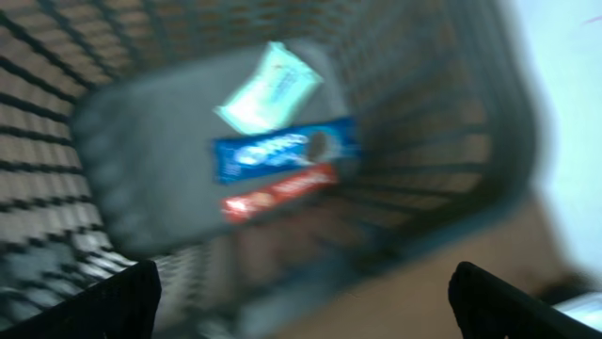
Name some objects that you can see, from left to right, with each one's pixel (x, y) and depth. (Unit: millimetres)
1. red candy bar: [241, 208], 408 mm
2. light green packet: [281, 82], 419 mm
3. blue snack package: [299, 147], 418 mm
4. black plastic basket: [439, 105], 304 mm

